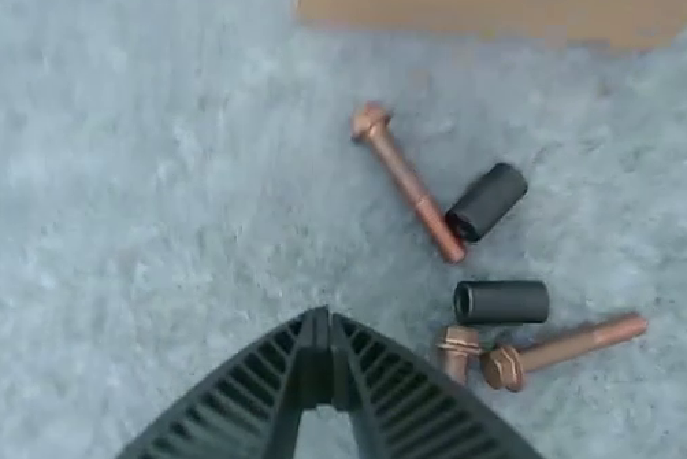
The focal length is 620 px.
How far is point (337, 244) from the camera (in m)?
0.253
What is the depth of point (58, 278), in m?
0.229
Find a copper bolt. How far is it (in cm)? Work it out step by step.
Position in the image: (371, 119)
Edges: (359, 110), (464, 249)
Size in the image = sqrt((464 - 359)**2 + (249 - 110)**2) = 174 px
Physical size ~ 7.3 cm
Distance from the camera = focal length * physical size / size in the image = 620 * 7.3 / 174 = 26.0 cm
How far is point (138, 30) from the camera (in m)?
0.263
